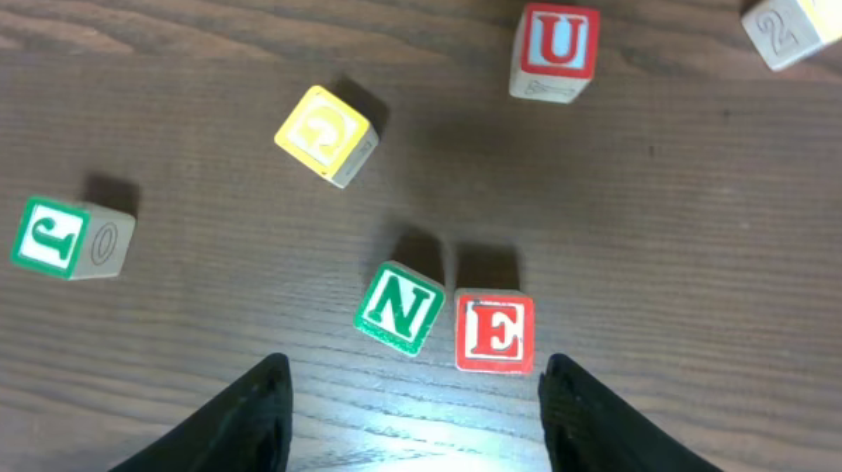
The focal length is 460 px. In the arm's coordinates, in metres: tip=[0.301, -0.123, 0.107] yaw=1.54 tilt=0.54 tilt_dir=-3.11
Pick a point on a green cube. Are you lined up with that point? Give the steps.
Green cube: pixel (398, 312)
Where the gripper would land: (417, 323)
Gap right in the image: about -0.008 m
Gap up in the image: about 0.004 m
Image right, in the arm's axes = (cos(yaw), sin(yaw)) = (cos(1.54), sin(1.54)) = (0.031, 1.000)
Image up, in the arm's axes = (-sin(yaw), cos(yaw)) = (-1.000, 0.031)
Move = gap right * image right + gap up * image up = -0.008 * (0.031, 1.000) + 0.004 * (-1.000, 0.031) = (-0.004, -0.008) m
Goal = tip + move = (0.301, -0.123) + (-0.004, -0.008) = (0.297, -0.131) m
Length of the move = sqrt((-0.004)^2 + (-0.008)^2) = 0.009 m
Lined up (within 0.02 m)? 0.009 < 0.02, so yes
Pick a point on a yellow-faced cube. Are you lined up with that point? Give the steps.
Yellow-faced cube: pixel (326, 135)
Where the gripper would land: (417, 323)
Gap right in the image: about -0.038 m
Gap up in the image: about 0.076 m
Image right, in the arm's axes = (cos(yaw), sin(yaw)) = (cos(1.54), sin(1.54)) = (0.031, 1.000)
Image up, in the arm's axes = (-sin(yaw), cos(yaw)) = (-1.000, 0.031)
Move = gap right * image right + gap up * image up = -0.038 * (0.031, 1.000) + 0.076 * (-1.000, 0.031) = (-0.077, -0.036) m
Goal = tip + move = (0.301, -0.123) + (-0.077, -0.036) = (0.224, -0.159) m
Length of the move = sqrt((-0.077)^2 + (-0.036)^2) = 0.085 m
Lined up (within 0.02 m)? 0.085 >= 0.02, so no
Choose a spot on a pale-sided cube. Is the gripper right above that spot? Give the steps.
Pale-sided cube: pixel (73, 239)
Where the gripper would land: (417, 323)
Gap right in the image: about -0.147 m
Gap up in the image: about 0.032 m
Image right, in the arm's axes = (cos(yaw), sin(yaw)) = (cos(1.54), sin(1.54)) = (0.031, 1.000)
Image up, in the arm's axes = (-sin(yaw), cos(yaw)) = (-1.000, 0.031)
Move = gap right * image right + gap up * image up = -0.147 * (0.031, 1.000) + 0.032 * (-1.000, 0.031) = (-0.037, -0.146) m
Goal = tip + move = (0.301, -0.123) + (-0.037, -0.146) = (0.264, -0.269) m
Length of the move = sqrt((-0.037)^2 + (-0.146)^2) = 0.151 m
Lined up (within 0.02 m)? 0.151 >= 0.02, so no
